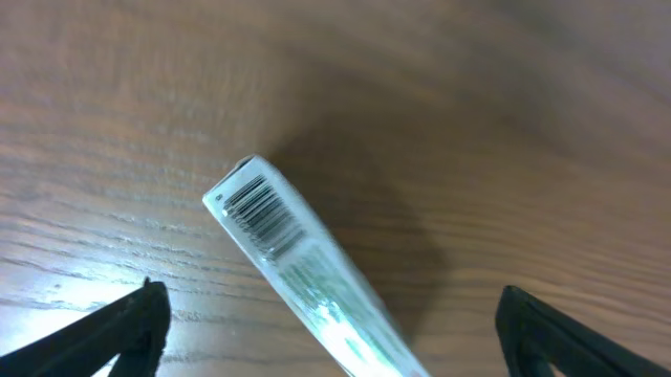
> Compute the depth of the point at 635,314 in camera coordinates. Round it. Don't use digits.
Twenty centimetres
> Give me the range from the camera to the point at 441,106. Round it. Don't use digits.
Seventeen centimetres
> Estimate the camera's range to the point at 403,189. Round it. Don't use digits.
Seventeen centimetres
> Can you tell if the point at 619,248 is more than 30 centimetres away from the camera?
Nope
> what is distance of the point at 493,114 to the camera
Round it. Don't use digits.
Eighteen centimetres
> How far are the point at 441,106 and the point at 619,248 from each other? Round it. Don't use digits.
Thirteen centimetres
> In three-dimensional space, how far apart are the point at 403,189 and the point at 223,259? Round it. Don't use digits.
Nine centimetres
